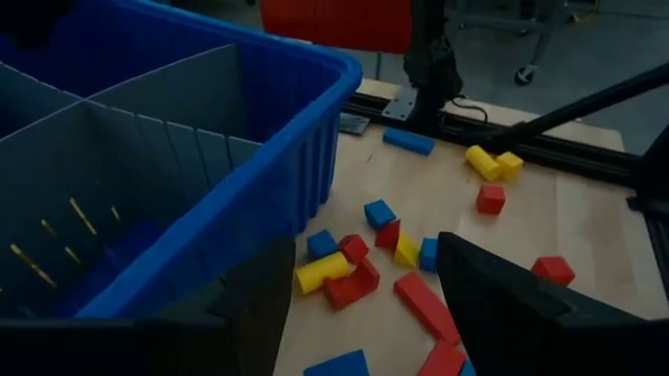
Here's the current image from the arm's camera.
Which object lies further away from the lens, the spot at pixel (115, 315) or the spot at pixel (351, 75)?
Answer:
spot at pixel (351, 75)
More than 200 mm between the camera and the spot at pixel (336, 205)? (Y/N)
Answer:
Y
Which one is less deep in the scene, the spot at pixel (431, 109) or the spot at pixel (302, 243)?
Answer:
spot at pixel (302, 243)
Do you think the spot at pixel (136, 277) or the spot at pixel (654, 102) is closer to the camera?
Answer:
spot at pixel (136, 277)
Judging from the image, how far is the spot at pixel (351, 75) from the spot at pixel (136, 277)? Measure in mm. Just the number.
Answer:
291
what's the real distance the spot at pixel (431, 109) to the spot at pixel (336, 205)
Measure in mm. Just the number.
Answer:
272
